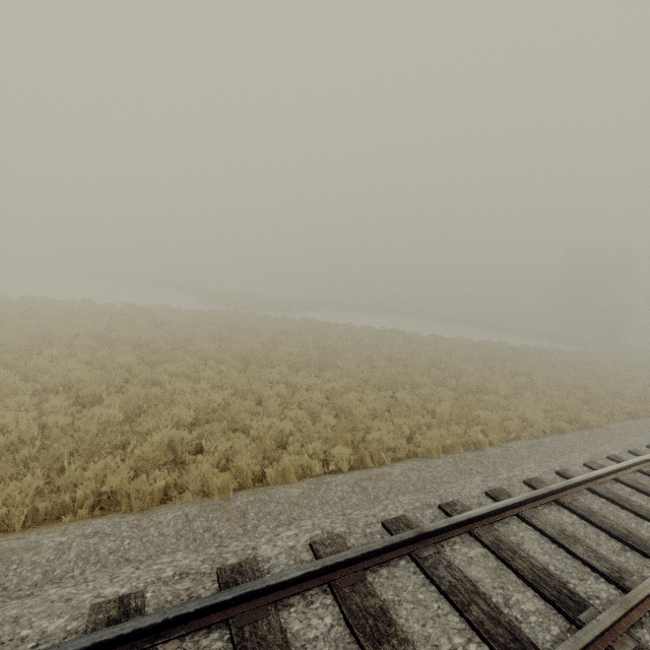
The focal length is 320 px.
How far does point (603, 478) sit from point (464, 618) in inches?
200

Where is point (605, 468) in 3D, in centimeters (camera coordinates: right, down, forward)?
(556, 284, 643)

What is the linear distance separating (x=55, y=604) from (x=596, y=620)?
5.08 meters

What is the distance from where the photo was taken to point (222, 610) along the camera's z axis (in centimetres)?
295

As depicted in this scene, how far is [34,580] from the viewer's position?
3.24m

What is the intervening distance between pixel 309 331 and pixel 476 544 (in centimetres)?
1929

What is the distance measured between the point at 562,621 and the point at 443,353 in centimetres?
1765

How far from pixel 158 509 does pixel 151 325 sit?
1537 centimetres

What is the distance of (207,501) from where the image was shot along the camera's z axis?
4.82 meters

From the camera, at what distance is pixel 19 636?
104 inches

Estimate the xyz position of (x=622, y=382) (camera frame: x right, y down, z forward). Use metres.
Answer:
(18.10, 3.50, 19.80)

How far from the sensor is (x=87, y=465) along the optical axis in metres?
5.15

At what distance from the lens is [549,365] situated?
2133cm

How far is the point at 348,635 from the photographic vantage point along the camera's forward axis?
2965 millimetres

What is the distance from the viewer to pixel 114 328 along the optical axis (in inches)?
601

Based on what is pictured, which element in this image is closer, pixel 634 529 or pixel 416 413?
pixel 634 529

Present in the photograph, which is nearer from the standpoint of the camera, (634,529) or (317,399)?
(634,529)

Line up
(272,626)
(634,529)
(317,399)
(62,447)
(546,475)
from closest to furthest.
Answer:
1. (272,626)
2. (634,529)
3. (62,447)
4. (546,475)
5. (317,399)

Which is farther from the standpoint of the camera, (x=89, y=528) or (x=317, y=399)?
(x=317, y=399)

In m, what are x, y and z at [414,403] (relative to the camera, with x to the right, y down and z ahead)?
(2.85, 2.50, 10.31)

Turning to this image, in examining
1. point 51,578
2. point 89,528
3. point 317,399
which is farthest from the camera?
point 317,399

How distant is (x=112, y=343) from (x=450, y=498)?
12.9 meters

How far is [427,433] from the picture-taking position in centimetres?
882
